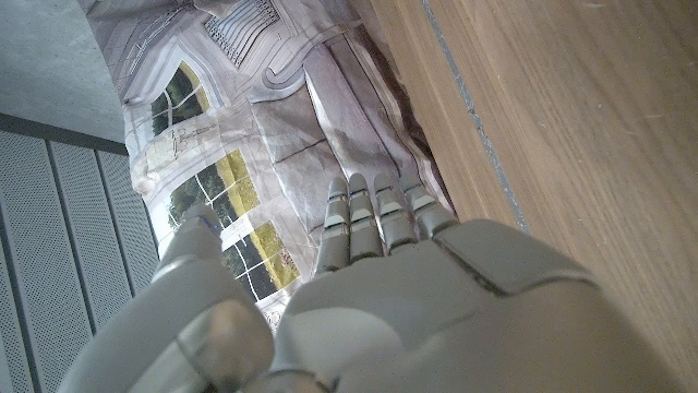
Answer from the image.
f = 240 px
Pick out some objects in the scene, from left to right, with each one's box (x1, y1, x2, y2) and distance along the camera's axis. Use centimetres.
- grey perforated panel: [50, 142, 131, 330], 115.2 cm
- grey perforated panel: [97, 152, 159, 293], 132.5 cm
- grey perforated panel: [204, 0, 279, 68], 64.5 cm

